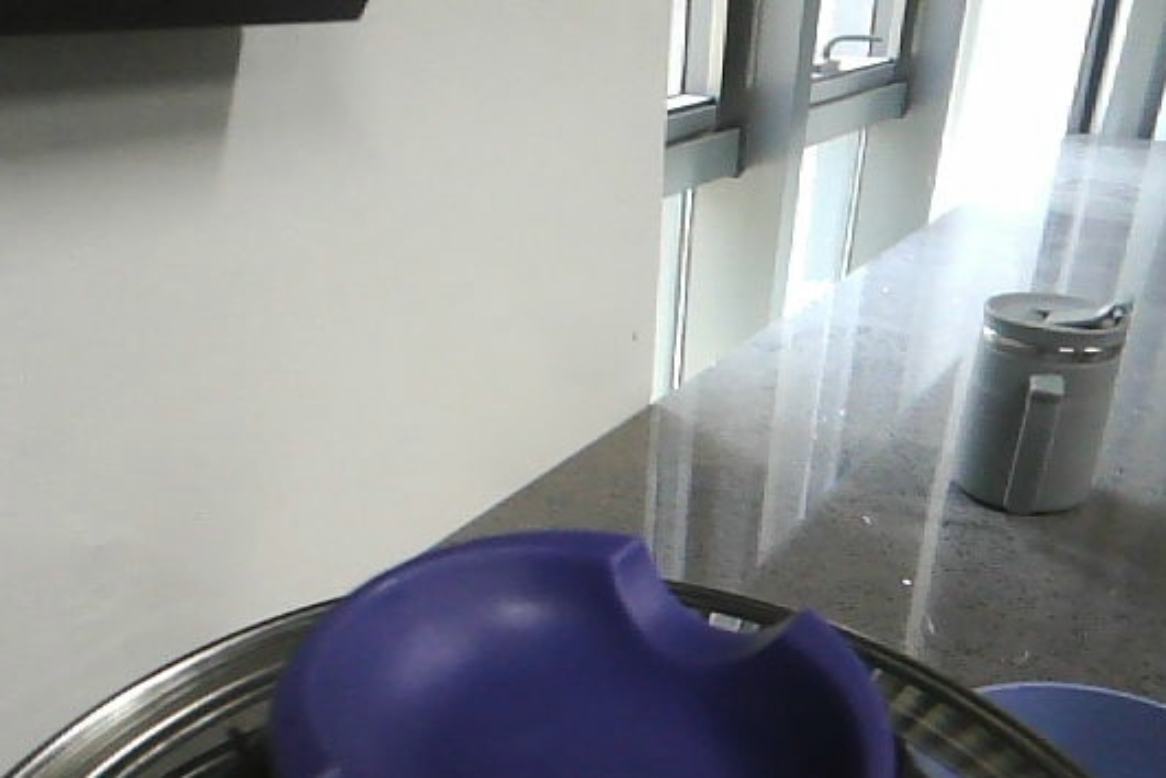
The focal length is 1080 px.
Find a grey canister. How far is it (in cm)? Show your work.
Pixel: (1050, 346)
Edge pixels: (1015, 513), (1060, 296)
Size in the image = √((1060 - 1015)² + (513 - 296)²) = 222 px
True size ≈ 14.0 cm
Distance = focal length · true size / size in the image = 1080 · 14.0 / 222 = 68.1 cm
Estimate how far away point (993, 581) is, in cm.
61.5
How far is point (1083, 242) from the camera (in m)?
1.275
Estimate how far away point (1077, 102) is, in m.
2.074
